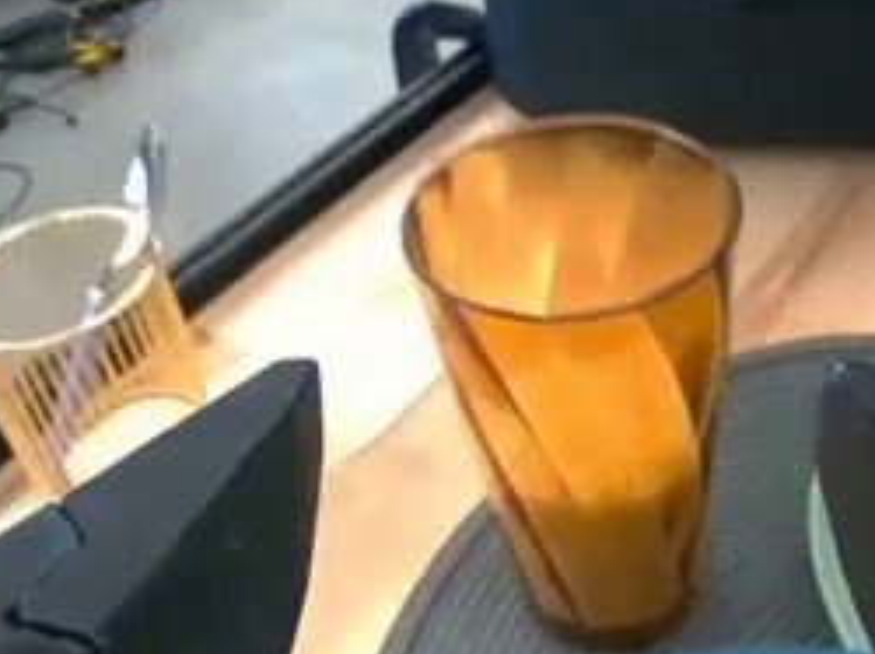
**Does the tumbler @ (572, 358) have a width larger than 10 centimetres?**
no

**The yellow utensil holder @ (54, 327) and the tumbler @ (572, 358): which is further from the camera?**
the yellow utensil holder

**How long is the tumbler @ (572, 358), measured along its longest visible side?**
15.5 centimetres

